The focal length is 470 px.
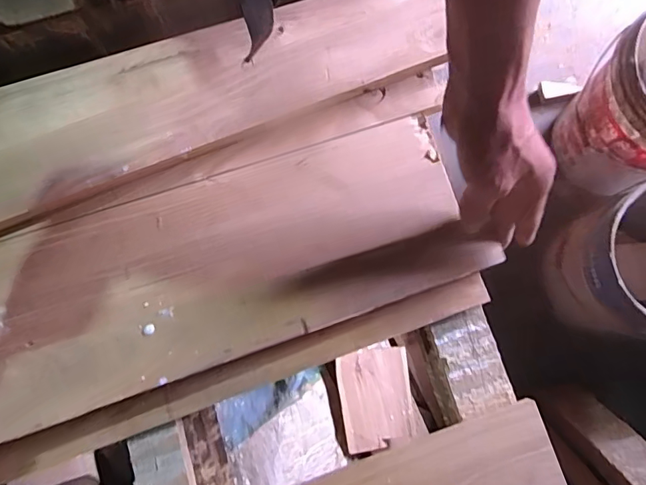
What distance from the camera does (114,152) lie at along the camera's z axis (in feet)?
1.614

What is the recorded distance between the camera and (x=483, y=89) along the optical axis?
33.0cm

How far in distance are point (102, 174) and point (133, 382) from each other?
213mm

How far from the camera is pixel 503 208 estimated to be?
414mm

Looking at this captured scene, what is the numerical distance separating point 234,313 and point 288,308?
0.050m

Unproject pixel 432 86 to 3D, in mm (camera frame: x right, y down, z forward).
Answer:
(116, -165, 501)

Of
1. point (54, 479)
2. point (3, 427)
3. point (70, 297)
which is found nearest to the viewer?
point (3, 427)

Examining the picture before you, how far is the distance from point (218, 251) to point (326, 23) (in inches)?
10.68

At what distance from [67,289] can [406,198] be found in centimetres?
36.0

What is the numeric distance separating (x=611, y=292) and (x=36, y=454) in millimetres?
872

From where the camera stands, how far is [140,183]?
0.494 metres

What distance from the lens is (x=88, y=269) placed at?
486mm

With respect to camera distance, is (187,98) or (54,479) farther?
(54,479)

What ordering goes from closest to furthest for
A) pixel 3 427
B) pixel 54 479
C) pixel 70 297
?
pixel 3 427, pixel 70 297, pixel 54 479

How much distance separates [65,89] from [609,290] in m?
0.885

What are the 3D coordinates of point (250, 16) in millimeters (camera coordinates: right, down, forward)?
(-57, -175, 369)

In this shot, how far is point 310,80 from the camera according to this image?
489 mm

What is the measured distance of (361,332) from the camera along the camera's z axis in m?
0.464

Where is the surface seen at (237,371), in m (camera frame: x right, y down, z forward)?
(-0.083, 0.125, 0.461)

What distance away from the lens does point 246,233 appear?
49.7 cm

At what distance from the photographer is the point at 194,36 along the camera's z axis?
526mm
